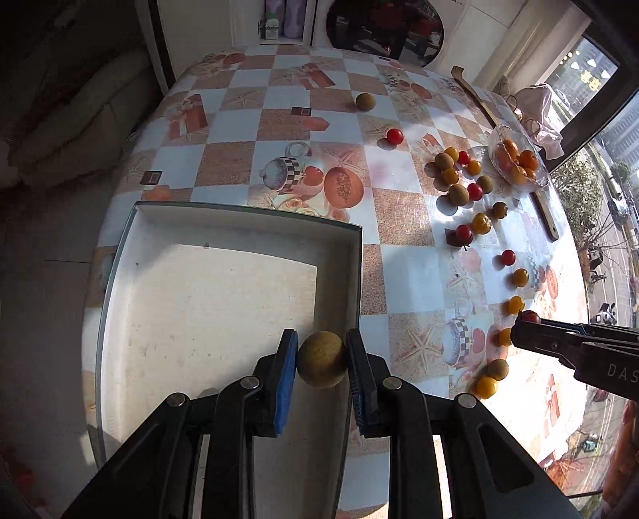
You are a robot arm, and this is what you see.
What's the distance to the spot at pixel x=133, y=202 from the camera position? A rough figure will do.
The camera is 21cm from the spot at pixel x=133, y=202.
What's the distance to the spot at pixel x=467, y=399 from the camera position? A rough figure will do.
The camera is 6cm from the spot at pixel x=467, y=399.
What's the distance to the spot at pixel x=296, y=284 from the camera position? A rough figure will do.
The camera is 21cm from the spot at pixel x=296, y=284.
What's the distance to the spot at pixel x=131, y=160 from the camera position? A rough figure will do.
The camera is 22cm from the spot at pixel x=131, y=160.
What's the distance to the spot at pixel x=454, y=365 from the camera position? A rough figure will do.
The camera is 21cm from the spot at pixel x=454, y=365.
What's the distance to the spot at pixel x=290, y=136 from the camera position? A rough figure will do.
The camera is 26cm from the spot at pixel x=290, y=136.
